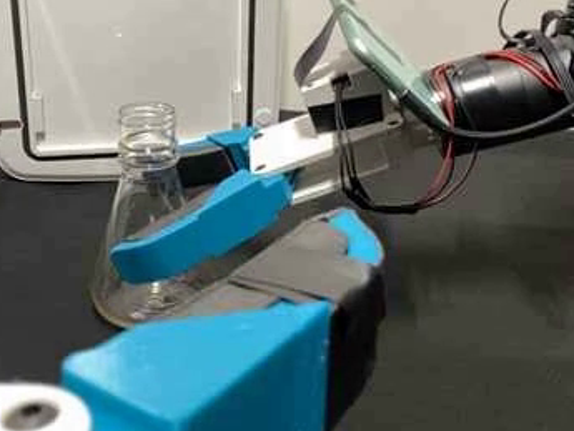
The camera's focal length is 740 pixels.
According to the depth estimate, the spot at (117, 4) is 0.617 metres from the camera.
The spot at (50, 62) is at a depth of 0.620 metres.
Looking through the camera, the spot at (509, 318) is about 0.488 metres away.
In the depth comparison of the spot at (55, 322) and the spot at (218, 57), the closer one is the spot at (55, 322).
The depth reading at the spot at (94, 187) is 0.648 metres.
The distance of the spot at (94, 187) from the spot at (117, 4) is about 0.161 metres.
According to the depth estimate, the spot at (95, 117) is 0.650 metres from the camera.
